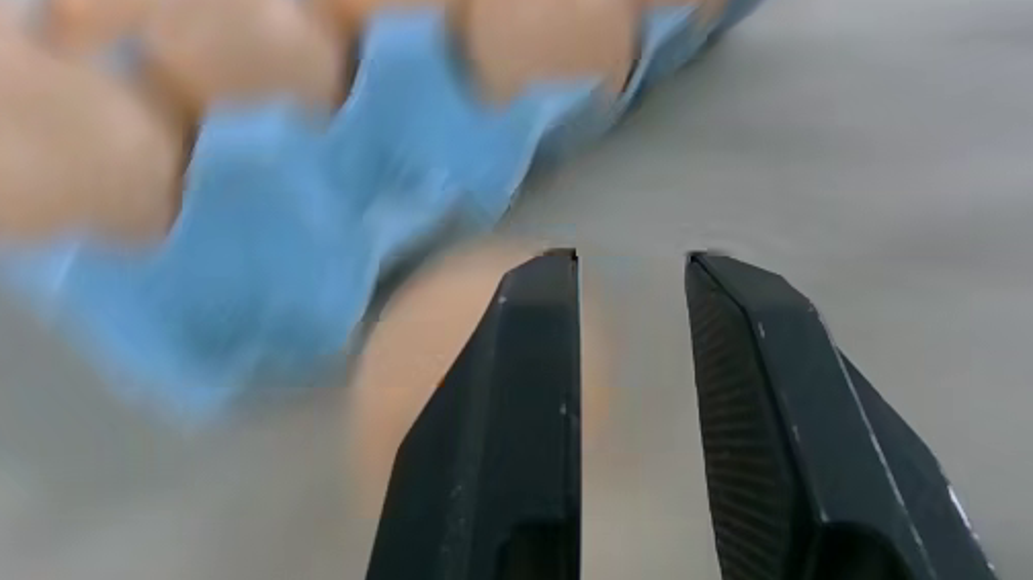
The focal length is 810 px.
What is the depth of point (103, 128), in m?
0.152
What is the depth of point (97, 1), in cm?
19.0
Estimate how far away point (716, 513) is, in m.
0.081
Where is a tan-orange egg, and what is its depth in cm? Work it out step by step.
Position in the image: (550, 13)
Opposite edges: (466, 24), (636, 11)
Span in the image = √((636 - 466)² + (24 - 11)²) = 170 px
Real span ≈ 4.0 cm
Distance = focal length · real span / span in the image = 810 · 4.0 / 170 = 19.1 cm
